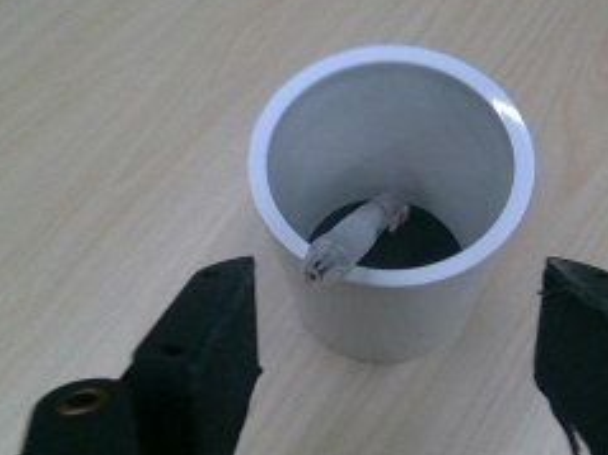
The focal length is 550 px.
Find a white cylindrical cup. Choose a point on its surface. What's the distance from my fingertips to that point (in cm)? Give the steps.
Where the fingertips would meet: pixel (403, 303), depth ≈ 11.2 cm
White cylindrical cup: pixel (387, 120), depth ≈ 20.4 cm
Forward = object depth − fingertip depth = 20.4 − 11.2 = 9.2 cm
Right of the fingertips ≈ 0.3 cm
Down from the fingertips ≈ -6.2 cm
Distance = √(forward² + right² + down²) = √(9.2² + 0.3² + (-6.2)²) = 11.1 cm
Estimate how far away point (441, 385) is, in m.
0.23
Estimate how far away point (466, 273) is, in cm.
15.6
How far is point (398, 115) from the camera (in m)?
0.20
